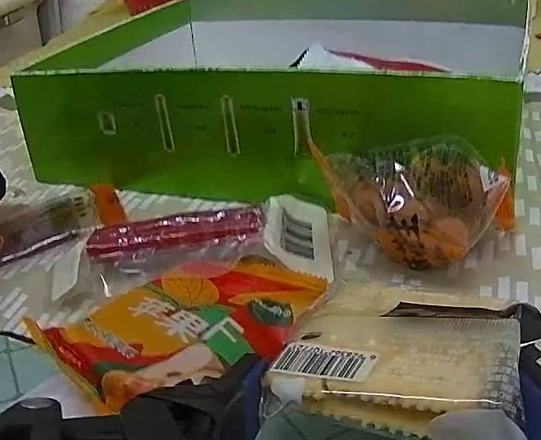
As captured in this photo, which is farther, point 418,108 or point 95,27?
point 95,27

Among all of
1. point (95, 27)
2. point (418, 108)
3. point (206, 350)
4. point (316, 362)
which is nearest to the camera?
point (316, 362)

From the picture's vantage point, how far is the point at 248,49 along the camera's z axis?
48.5 centimetres

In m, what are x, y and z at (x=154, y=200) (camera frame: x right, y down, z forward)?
(-0.061, -0.010, 0.318)

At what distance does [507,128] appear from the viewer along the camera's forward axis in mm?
228

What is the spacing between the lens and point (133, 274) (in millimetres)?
247

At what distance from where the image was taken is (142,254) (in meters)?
0.25

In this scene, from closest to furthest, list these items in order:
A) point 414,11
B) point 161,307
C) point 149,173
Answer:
1. point 161,307
2. point 149,173
3. point 414,11

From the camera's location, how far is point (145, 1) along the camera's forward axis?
26.60 inches

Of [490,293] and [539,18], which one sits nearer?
[490,293]

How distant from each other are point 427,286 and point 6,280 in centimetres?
19.0

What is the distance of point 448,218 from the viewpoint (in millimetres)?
210

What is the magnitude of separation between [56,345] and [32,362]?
4.5 cm

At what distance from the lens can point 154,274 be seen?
242 mm

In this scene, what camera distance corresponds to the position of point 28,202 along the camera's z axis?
1.108 feet

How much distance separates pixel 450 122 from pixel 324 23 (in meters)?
0.24

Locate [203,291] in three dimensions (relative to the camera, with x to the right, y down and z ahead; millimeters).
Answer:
(-25, 26, 220)

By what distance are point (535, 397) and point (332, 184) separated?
136 millimetres

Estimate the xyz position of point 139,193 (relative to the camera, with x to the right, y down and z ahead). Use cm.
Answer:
(-7.1, -1.4, 32.5)

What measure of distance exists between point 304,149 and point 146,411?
0.631 feet

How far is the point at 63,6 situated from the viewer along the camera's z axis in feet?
3.00

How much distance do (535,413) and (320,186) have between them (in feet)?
0.61

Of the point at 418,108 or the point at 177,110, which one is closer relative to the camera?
the point at 418,108
